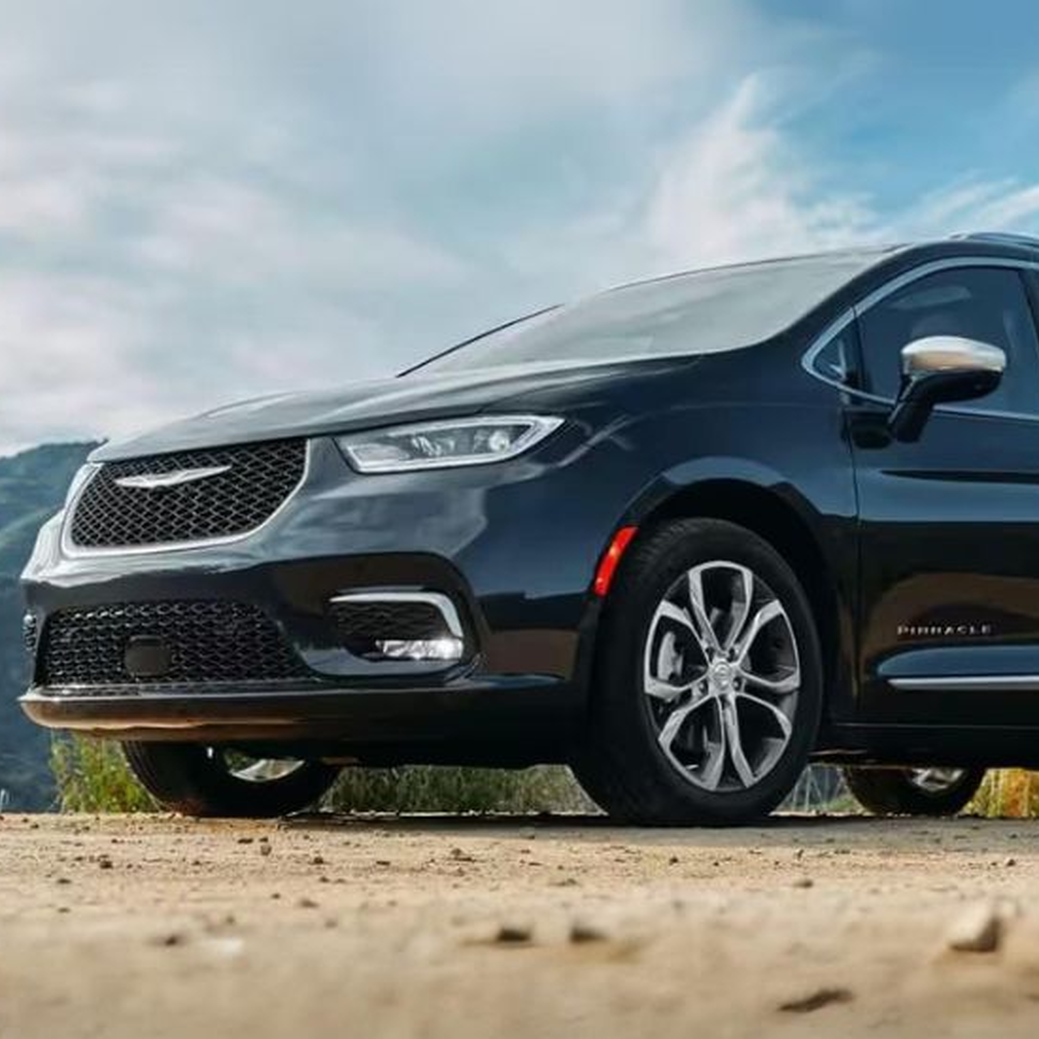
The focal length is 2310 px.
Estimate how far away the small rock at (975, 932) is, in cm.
269.3
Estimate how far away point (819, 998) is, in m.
2.455
